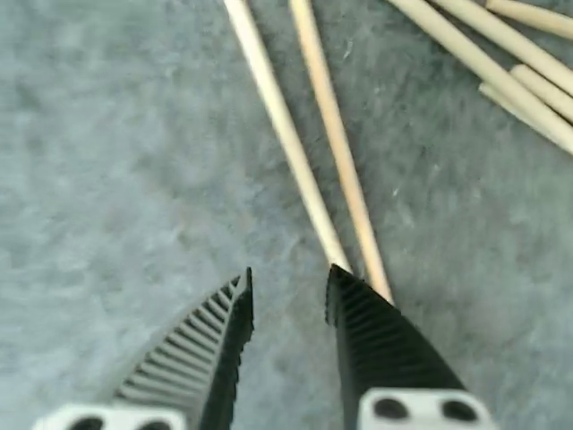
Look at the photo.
Input: Tell me how far into the scene pixel x=115, y=122 sits, measured from the camera.
[A] 33 millimeters
[B] 66 millimeters
[C] 134 millimeters
[D] 16 millimeters
Output: C
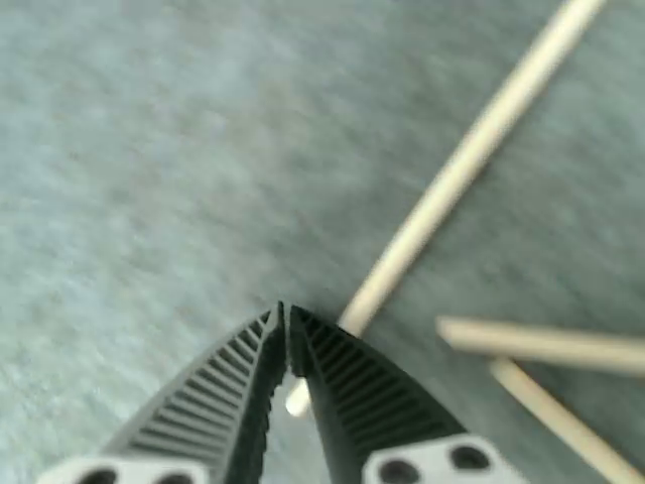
Input: Tell me how far into the scene pixel x=477, y=447 sits, measured from the camera.
[A] 32 millimeters
[B] 15 millimeters
[C] 69 millimeters
Output: C
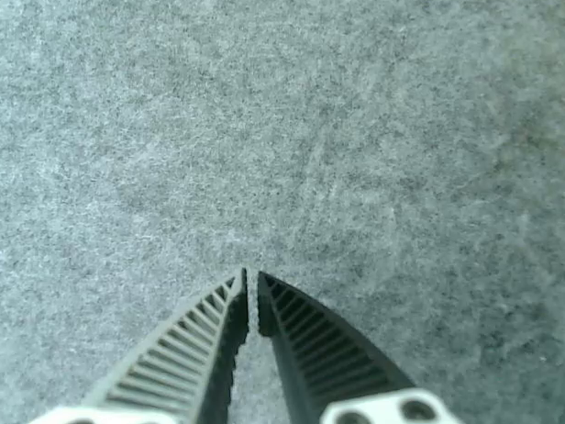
Input: Tell me how far into the scene pixel x=43, y=108 sits, measured from the camera.
[A] 403 millimeters
[B] 84 millimeters
[C] 184 millimeters
Output: C
